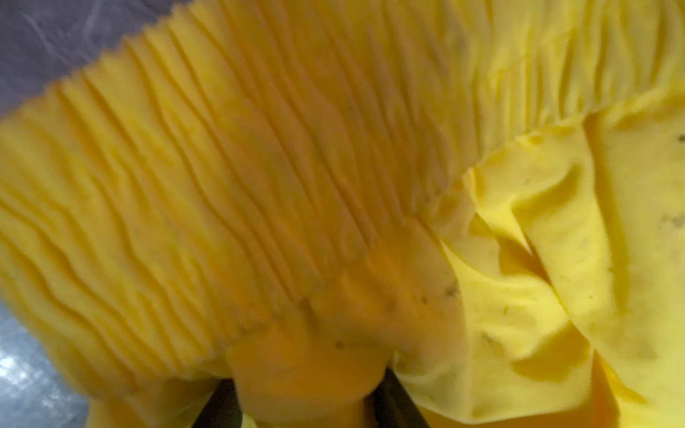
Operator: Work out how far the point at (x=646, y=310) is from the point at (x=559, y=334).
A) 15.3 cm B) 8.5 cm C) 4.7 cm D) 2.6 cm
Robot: D
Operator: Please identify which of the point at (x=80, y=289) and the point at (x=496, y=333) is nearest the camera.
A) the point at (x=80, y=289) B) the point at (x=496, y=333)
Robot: A
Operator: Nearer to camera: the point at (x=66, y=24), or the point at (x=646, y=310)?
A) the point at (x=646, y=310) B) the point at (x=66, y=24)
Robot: B
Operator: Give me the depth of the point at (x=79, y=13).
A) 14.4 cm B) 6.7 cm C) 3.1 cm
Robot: B
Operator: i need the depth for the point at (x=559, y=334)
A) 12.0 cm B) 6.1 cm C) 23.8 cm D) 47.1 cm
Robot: A
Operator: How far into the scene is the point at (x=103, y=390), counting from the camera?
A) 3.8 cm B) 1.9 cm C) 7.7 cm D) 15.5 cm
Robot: C
